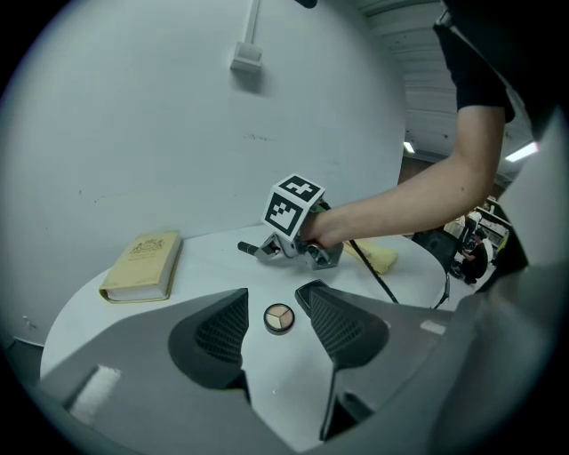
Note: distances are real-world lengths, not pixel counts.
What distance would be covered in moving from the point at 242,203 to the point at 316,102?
0.520 meters

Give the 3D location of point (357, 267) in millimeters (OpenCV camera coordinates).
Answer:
(203, 112, 326)

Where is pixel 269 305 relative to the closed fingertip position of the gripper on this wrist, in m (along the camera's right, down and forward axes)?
(-0.031, 0.092, 0.112)

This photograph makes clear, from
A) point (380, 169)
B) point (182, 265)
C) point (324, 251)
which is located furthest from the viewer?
point (380, 169)

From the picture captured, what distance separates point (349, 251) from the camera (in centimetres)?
38.5

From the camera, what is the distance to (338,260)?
241mm

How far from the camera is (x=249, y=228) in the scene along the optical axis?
485mm

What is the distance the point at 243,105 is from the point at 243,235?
419 mm

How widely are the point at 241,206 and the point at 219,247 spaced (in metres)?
0.162

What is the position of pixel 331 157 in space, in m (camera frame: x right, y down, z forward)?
(0.240, -0.336, 0.600)

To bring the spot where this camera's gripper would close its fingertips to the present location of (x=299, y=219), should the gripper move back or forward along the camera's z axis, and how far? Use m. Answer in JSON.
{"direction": "forward", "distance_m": 0.076}

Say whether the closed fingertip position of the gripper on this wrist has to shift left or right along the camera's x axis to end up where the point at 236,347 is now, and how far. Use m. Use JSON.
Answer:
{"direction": "left", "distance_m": 0.040}

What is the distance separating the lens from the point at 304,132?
471 mm

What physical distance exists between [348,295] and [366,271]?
299mm

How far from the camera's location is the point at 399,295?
0.229 m

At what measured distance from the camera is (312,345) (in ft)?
0.520

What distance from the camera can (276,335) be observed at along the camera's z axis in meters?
0.171

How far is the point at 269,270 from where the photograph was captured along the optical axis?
11.96 inches

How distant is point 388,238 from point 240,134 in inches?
26.40

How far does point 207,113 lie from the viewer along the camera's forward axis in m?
0.280

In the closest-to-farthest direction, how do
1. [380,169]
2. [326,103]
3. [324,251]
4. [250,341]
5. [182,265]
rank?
[250,341] < [324,251] < [182,265] < [326,103] < [380,169]

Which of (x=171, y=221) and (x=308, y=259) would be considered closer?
(x=308, y=259)

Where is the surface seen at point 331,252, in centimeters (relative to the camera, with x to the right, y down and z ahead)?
(9.0, 5.1, 23.7)

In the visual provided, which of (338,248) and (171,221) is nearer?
(338,248)

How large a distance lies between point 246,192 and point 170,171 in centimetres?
24.3

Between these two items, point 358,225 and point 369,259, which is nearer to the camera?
point 358,225

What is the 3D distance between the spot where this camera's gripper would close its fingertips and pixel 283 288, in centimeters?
16.8
